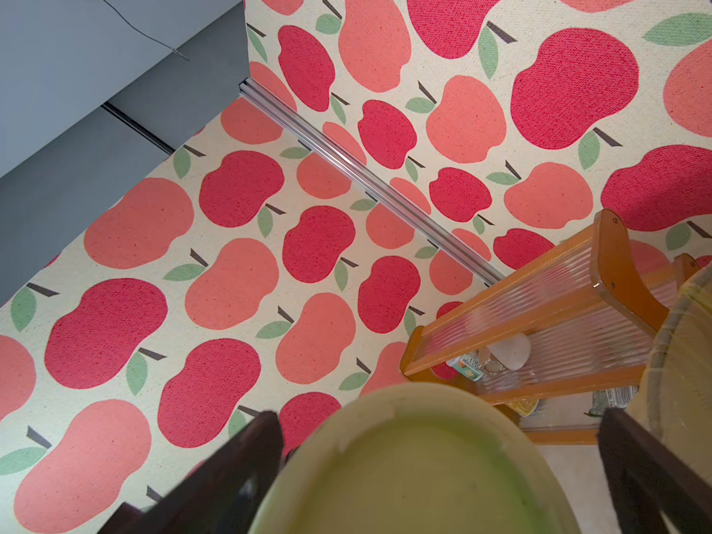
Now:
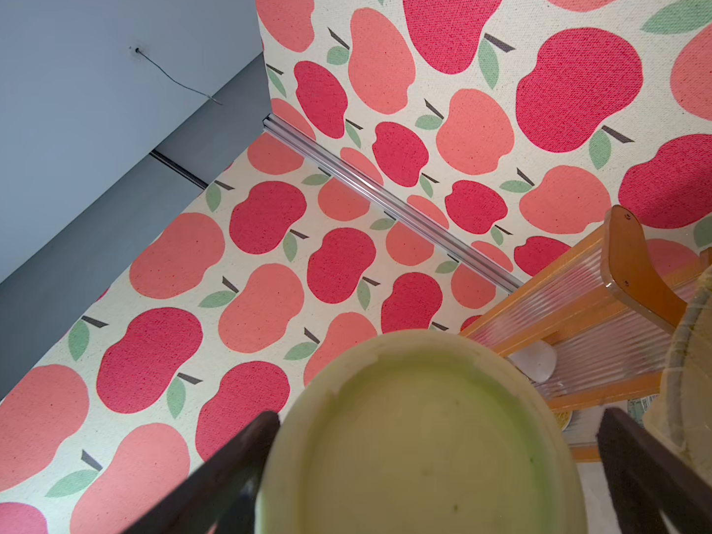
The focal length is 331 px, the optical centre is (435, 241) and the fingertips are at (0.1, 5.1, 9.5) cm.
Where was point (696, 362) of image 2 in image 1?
[675, 363]
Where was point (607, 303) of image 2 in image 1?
[592, 303]
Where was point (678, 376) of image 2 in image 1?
[658, 376]
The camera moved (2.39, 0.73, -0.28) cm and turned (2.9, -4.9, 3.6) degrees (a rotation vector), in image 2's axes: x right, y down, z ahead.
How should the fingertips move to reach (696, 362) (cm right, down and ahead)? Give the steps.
Same point in image 1: (675, 363)
Lens distortion: small
With the camera's turn undone = (675, 363) rotated by (-2.9, 4.9, -3.6) degrees = (735, 374)
Disparity in x = 735 - 696 = 39 px
Pixels from centre = 735 - 435 = 300 px
Depth = (focal length * move right - pixels from centre * move ahead) / disparity = (331 * 2.39 - 300 * (-0.28)) / 39 = (791.09 - (-84)) / 39 = 875.09 / 39 = 22.4 cm
Right of the camera: about 17.7 cm
Down from the camera: about 7.7 cm
From the fingertips = (right, down, depth) - fingertips = (17.7, 7.7, 22.4) - (0.1, 5.1, 9.5) = (17.6, 2.6, 12.9) cm
Between the fingers? no
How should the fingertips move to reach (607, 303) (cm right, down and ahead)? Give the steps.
Same point in image 1: (592, 303)
Lens distortion: small
With the camera's turn undone = (592, 303) rotated by (-2.9, 4.9, -3.6) degrees = (635, 312)
Disparity in x = 635 - 607 = 28 px
Pixels from centre = 635 - 435 = 200 px
Depth = (focal length * move right - pixels from centre * move ahead) / disparity = (331 * 2.39 - 200 * (-0.28)) / 28 = (791.09 - (-56)) / 28 = 847.09 / 28 = 30.3 cm
Right of the camera: about 15.8 cm
Down from the camera: about 5.3 cm
From the fingertips = (right, down, depth) - fingertips = (15.8, 5.3, 30.3) - (0.1, 5.1, 9.5) = (15.7, 0.2, 20.8) cm
Between the fingers? no
